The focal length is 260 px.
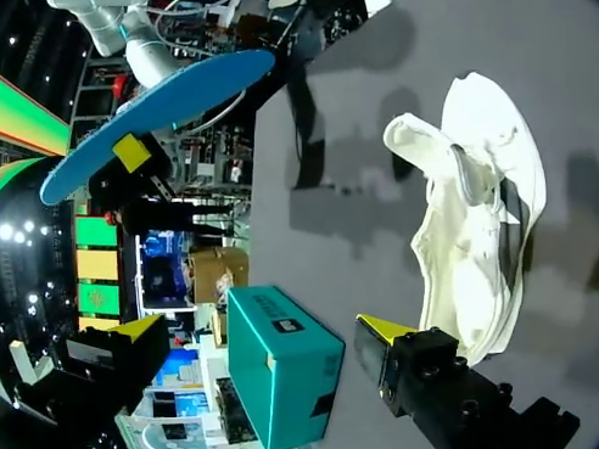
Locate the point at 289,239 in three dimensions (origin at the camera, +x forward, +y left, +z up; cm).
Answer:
(67.0, 2.7, -3.8)

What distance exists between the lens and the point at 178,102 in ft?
0.608

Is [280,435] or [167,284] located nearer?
[280,435]

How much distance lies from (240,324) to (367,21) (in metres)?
0.832

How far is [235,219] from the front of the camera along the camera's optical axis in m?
3.915

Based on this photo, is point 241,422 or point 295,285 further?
point 241,422

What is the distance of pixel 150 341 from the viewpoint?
0.076 meters

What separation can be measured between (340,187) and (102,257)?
6.224m

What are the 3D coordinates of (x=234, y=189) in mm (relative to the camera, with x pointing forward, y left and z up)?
(2789, 720, 395)

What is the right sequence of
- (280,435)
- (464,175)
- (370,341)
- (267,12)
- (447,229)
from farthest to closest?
1. (267,12)
2. (280,435)
3. (447,229)
4. (464,175)
5. (370,341)

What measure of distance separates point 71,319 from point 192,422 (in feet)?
12.972

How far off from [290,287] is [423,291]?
408 mm

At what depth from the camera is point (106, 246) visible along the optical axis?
472.2cm

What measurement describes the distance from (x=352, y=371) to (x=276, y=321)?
19.1 centimetres

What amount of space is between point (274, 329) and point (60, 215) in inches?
261.61

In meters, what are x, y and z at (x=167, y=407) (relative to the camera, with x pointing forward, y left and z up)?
(4.206, 2.885, -4.201)

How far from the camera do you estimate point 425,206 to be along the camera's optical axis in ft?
1.008

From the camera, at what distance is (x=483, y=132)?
0.174 meters

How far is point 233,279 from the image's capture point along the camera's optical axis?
2.976m

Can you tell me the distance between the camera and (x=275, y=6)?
1.685m

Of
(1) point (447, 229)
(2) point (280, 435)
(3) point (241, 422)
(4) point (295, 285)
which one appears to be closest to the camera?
(1) point (447, 229)

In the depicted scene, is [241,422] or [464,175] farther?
[241,422]

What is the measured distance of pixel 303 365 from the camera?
0.403 m
